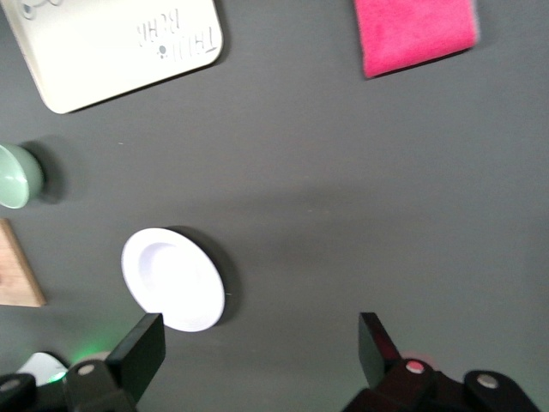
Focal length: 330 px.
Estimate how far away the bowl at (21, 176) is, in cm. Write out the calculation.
True span: about 11.5 cm
Opposite edges: (21, 148), (21, 207)
Apparent span = 207 - 148 = 59 px
Distance = focal length * true span / apparent span = 330 * 11.5 / 59 = 64.3 cm
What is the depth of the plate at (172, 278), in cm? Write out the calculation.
True span: about 21.9 cm
Opposite edges: (130, 237), (215, 322)
Apparent span = sqrt((215 - 130)^2 + (322 - 237)^2) = 120 px
Distance = focal length * true span / apparent span = 330 * 21.9 / 120 = 60.2 cm
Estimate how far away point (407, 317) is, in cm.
51.7
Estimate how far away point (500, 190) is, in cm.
41.2
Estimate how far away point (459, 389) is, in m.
0.10
